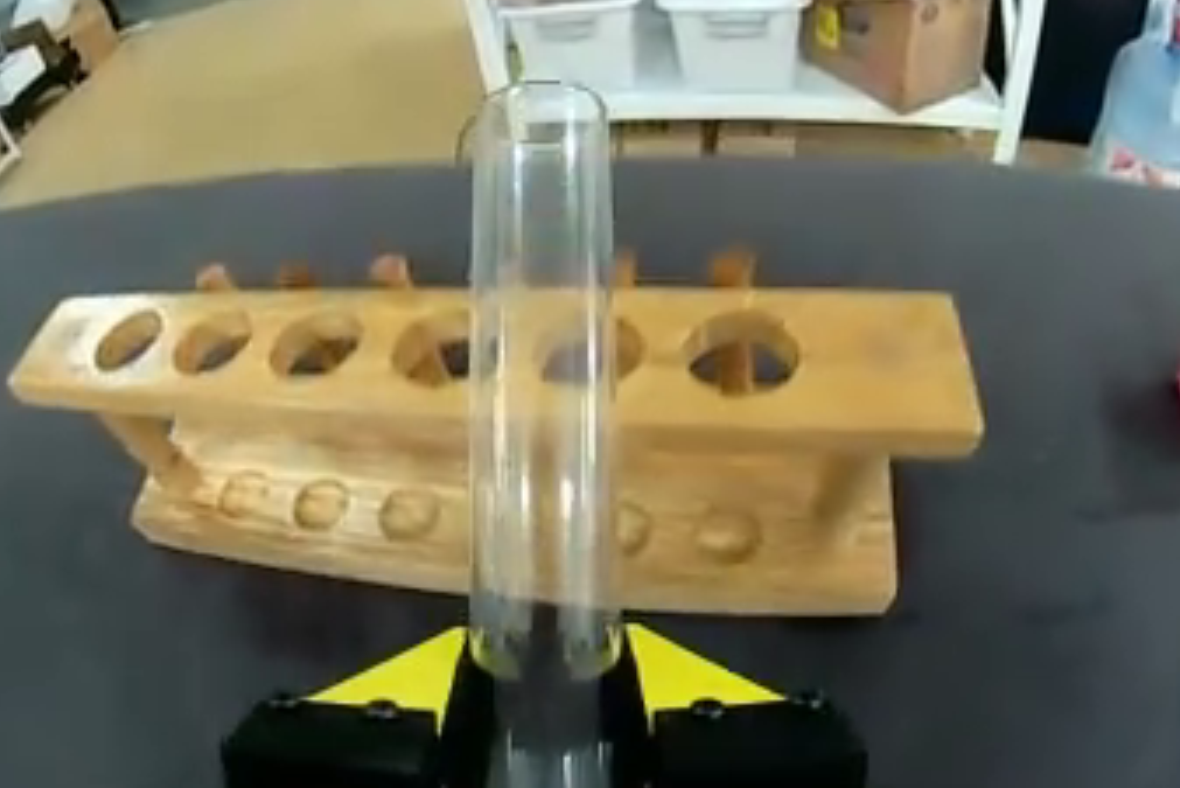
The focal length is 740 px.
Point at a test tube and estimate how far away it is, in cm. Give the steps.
Pixel: (540, 330)
Opposite edges: (470, 647), (618, 647)
Apparent size = 618 - 470 = 148 px
True size ~ 2.0 cm
Depth = focal length * true size / apparent size = 740 * 2.0 / 148 = 10.0 cm
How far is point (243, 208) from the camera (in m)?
0.352
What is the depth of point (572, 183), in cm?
11.0
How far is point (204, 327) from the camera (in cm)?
16.6
